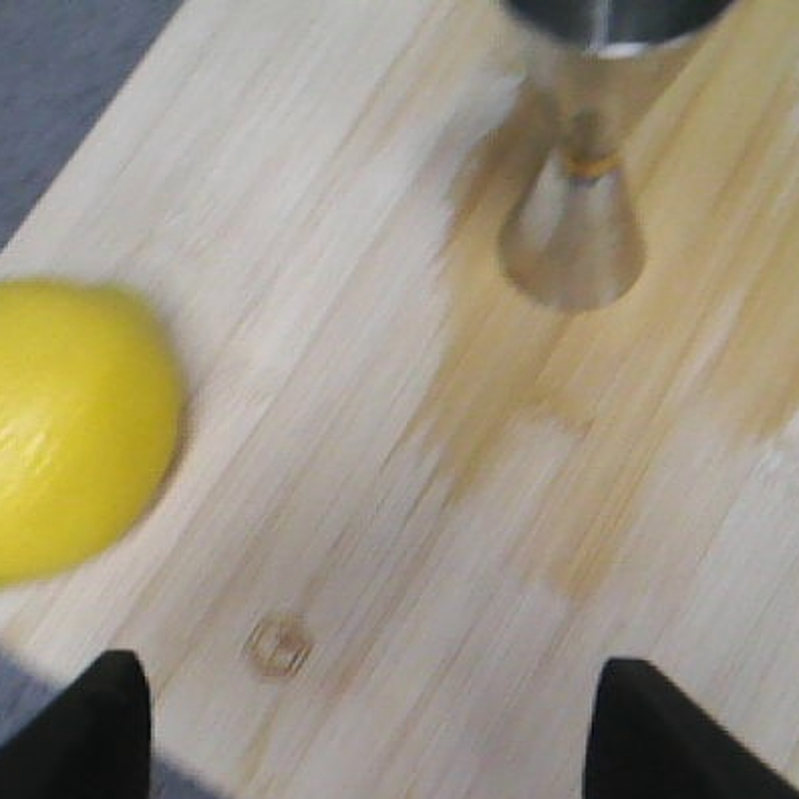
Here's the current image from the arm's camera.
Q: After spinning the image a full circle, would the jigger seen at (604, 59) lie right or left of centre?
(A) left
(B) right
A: B
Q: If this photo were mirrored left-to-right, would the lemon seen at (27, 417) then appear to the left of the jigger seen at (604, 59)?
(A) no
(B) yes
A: A
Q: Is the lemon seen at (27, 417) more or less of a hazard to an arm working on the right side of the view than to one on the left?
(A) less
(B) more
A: A
